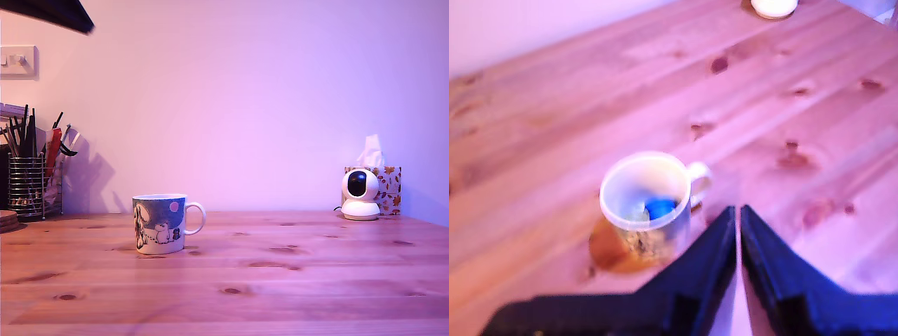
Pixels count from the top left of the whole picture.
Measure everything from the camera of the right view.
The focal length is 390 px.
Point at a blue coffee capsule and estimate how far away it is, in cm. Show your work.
Pixel: (660, 207)
Edge pixels: (648, 212), (673, 200)
Span in pixels = sqrt((673 - 648)^2 + (212 - 200)^2) = 28 px
Real span: about 2.9 cm
Depth = focal length * real span / span in pixels = 390 * 2.9 / 28 = 40.4 cm
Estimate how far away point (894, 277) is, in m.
0.39
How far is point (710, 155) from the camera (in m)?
0.49
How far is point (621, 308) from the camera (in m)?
0.06
